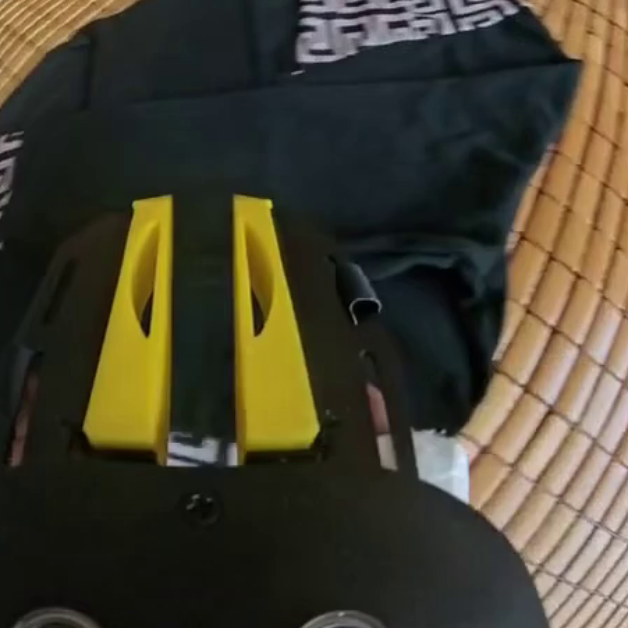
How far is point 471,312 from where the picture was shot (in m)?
0.213

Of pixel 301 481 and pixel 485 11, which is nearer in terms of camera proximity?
pixel 301 481

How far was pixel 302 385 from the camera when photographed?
0.242ft

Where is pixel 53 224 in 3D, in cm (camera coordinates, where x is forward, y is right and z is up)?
(21.2, -16.9, 5.1)

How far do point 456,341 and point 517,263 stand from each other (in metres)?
0.062

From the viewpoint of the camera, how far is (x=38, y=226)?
0.213m

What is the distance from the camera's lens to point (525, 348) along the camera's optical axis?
0.709ft

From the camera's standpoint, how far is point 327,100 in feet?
0.771

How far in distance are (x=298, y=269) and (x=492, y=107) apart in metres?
0.226

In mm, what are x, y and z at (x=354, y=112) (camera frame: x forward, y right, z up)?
(234, 32, 127)

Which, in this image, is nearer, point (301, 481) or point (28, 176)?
point (301, 481)

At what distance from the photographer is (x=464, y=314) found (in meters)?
0.213

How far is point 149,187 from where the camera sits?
0.216 metres

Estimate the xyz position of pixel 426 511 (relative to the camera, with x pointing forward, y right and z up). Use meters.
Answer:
(0.058, 0.018, -0.031)

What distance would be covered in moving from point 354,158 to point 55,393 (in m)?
0.215

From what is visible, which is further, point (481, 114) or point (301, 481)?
point (481, 114)

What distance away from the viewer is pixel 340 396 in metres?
0.074

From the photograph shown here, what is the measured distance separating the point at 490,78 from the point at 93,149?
0.944 ft

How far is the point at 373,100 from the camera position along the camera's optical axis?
0.774 feet

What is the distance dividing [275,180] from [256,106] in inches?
2.26

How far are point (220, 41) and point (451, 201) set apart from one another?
0.206 meters
